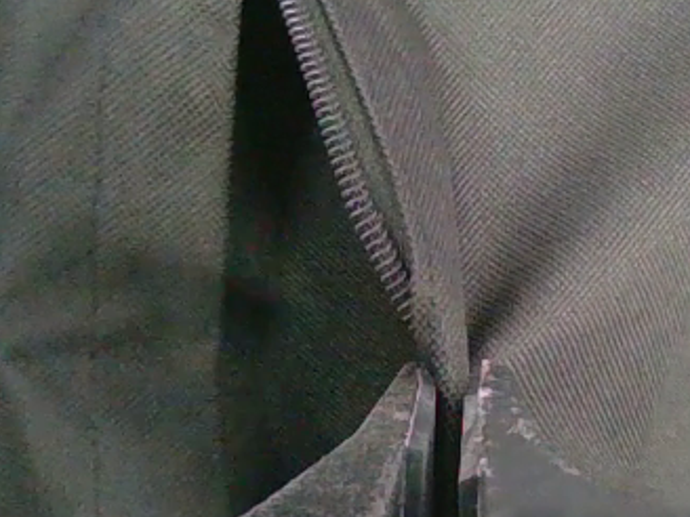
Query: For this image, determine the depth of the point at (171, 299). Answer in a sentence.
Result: The point at (171, 299) sits 16.0 cm from the camera.
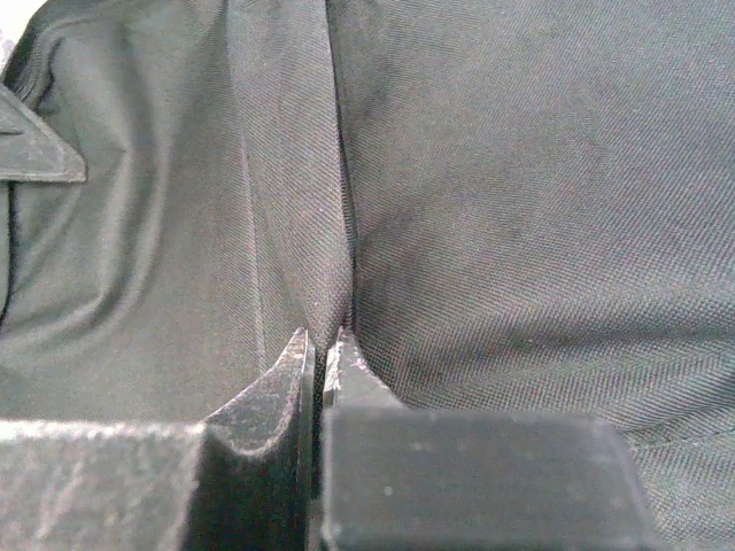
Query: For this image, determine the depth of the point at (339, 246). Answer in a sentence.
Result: The point at (339, 246) sits 15.1 cm from the camera.
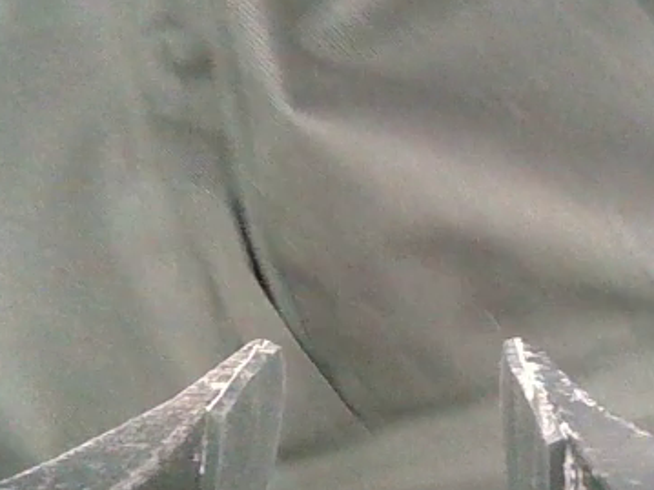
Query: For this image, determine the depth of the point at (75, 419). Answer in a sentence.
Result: The point at (75, 419) sits 29.7 cm from the camera.
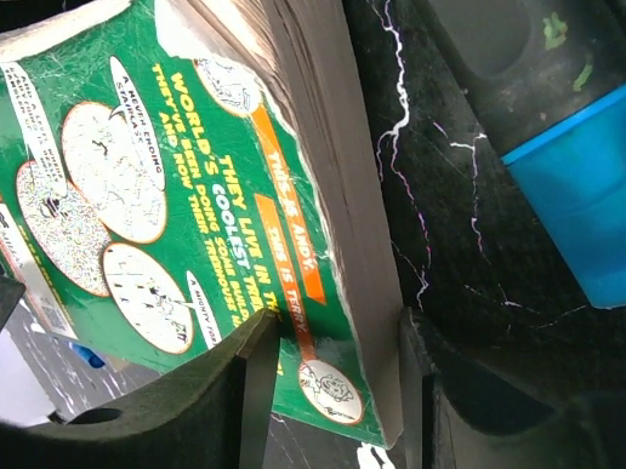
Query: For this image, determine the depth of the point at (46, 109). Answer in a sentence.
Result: The point at (46, 109) sits 16.5 cm from the camera.
